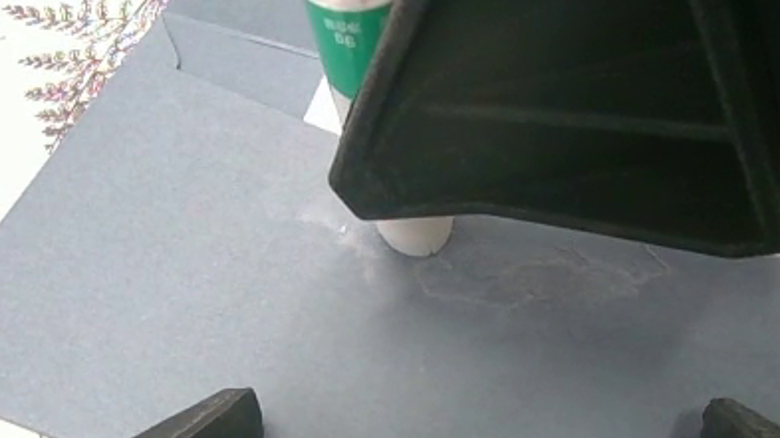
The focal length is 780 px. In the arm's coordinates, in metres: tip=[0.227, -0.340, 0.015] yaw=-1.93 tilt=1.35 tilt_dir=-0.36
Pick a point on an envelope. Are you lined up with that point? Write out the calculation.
Envelope: pixel (483, 407)
Going straight down, the gripper lands at: (478, 421)
Gap right in the image ≈ 0.001 m
Gap up in the image ≈ 0.003 m
Image right, in the arm's axes = (cos(yaw), sin(yaw)) = (cos(-1.93), sin(-1.93)) = (-0.352, -0.936)
Image up, in the arm's axes = (-sin(yaw), cos(yaw)) = (0.936, -0.352)
Move = gap right * image right + gap up * image up = 0.001 * (-0.352, -0.936) + 0.003 * (0.936, -0.352) = (0.002, -0.002) m
New position = tip + move = (0.227, -0.340) + (0.002, -0.002) = (0.229, -0.342) m
Distance to move = sqrt(0.002^2 + (-0.002)^2) = 0.003 m
Lined up (within 0.02 m)? 0.003 < 0.02, so yes
